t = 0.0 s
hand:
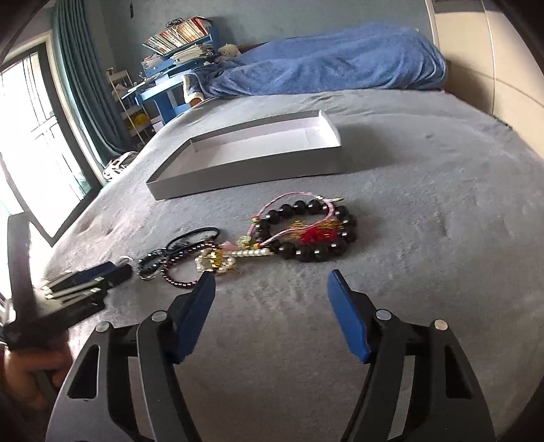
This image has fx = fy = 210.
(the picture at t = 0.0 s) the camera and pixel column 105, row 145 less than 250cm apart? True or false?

True

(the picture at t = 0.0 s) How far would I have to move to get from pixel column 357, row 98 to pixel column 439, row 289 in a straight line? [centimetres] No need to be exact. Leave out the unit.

64

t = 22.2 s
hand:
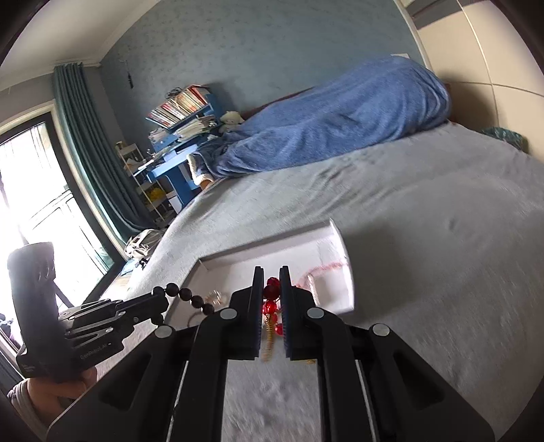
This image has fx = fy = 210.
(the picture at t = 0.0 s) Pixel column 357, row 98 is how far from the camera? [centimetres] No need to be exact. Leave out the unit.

54

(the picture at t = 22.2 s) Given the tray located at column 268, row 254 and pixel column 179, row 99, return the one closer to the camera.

tray located at column 268, row 254

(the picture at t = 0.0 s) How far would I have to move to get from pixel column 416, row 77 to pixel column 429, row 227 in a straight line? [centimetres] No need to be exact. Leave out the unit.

92

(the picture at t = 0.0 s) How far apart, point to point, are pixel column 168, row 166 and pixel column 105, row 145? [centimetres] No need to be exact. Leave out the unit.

182

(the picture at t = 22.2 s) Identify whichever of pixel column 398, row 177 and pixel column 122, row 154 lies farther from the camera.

pixel column 122, row 154

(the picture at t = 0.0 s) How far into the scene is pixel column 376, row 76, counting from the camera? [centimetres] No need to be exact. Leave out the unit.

67

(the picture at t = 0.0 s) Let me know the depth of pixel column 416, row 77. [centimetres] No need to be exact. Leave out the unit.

58

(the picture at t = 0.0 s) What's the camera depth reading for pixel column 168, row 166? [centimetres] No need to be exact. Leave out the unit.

35

